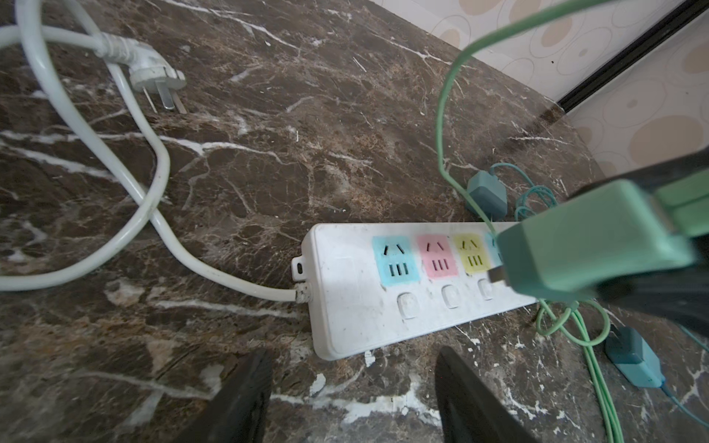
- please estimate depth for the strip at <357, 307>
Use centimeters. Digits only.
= 15
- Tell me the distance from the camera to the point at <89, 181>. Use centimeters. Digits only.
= 15
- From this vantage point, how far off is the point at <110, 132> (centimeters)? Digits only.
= 16
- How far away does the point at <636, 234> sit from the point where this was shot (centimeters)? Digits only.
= 7
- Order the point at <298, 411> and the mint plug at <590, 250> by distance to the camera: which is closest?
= mint plug at <590, 250>
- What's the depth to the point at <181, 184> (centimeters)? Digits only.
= 17
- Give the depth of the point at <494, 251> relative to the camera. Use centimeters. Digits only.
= 23
